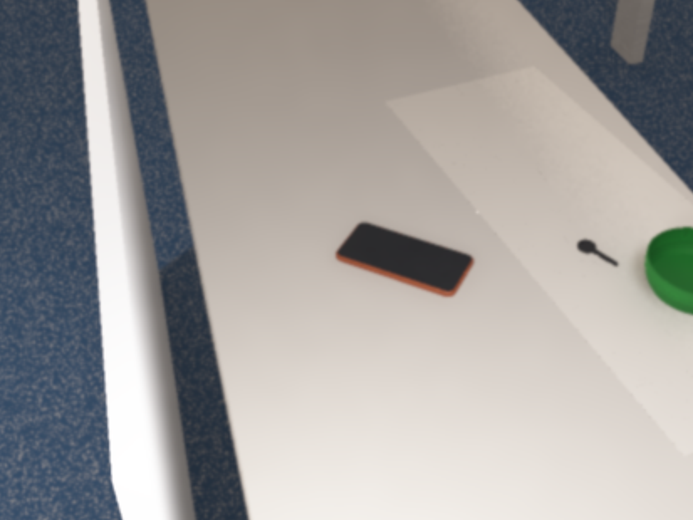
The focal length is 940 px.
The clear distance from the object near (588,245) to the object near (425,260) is 13 centimetres.
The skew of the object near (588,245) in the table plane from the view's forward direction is 49 deg.
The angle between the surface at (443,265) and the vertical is 90 deg.
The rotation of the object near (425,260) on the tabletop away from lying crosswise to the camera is 27 deg.
